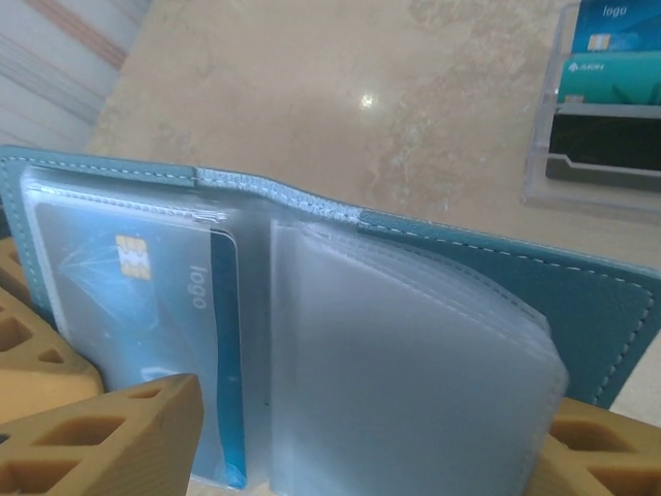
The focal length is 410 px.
Depth to the blue credit card located at [134, 300], please. Answer in inches. Roughly is fine. Digits only.
=> 4
How far away from the viewer does the spot at [84, 342] sit, in inches? Roughly is fine. Digits only.
=> 5
The spot at [478, 101] is how far from the camera, in inches? Roughly is fine. Digits only.
=> 14
What's the z-distance of the spot at [37, 160] from the camera, in inches? Roughly is fine. Digits only.
=> 4
As seen in the photo, which lies farther from the camera: the spot at [595, 374] or the spot at [537, 240]?
=> spot at [537, 240]
Is the spot at [56, 88] more distant from the camera than 12 in? Answer yes or no.
=> yes
So how far away from us is the spot at [203, 99] in this picture, in inches? Roughly is fine. Digits only.
=> 20
Distance between the spot at [56, 88] and the blue credit card located at [134, 300] please
Answer in inches. Roughly is fine. Digits only.
=> 27
